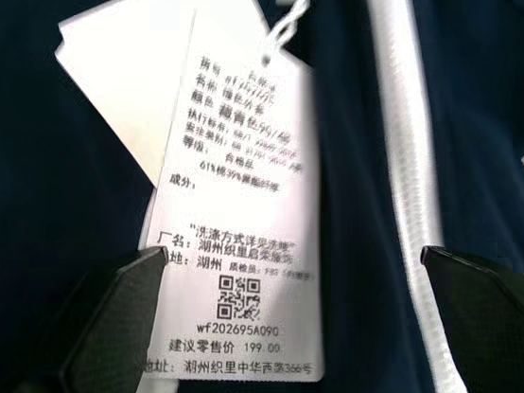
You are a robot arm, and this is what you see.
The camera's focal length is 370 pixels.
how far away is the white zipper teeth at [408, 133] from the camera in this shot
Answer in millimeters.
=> 129 mm
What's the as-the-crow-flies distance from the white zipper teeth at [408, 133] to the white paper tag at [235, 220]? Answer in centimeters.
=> 6.8 cm
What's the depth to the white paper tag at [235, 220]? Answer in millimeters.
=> 112 mm
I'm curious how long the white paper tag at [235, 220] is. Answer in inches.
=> 4.4 in
